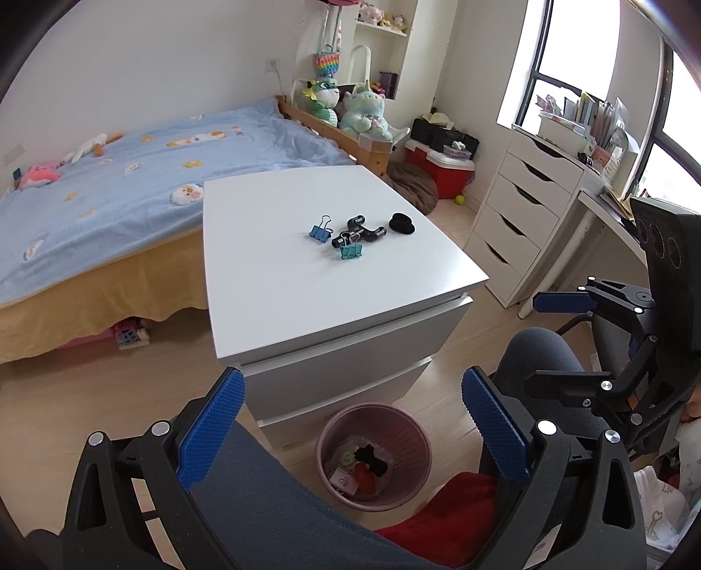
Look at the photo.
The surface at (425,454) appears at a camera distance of 0.42 meters.
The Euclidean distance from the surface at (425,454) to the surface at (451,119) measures 2.00 meters.
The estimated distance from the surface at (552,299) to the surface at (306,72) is 1.53 meters.
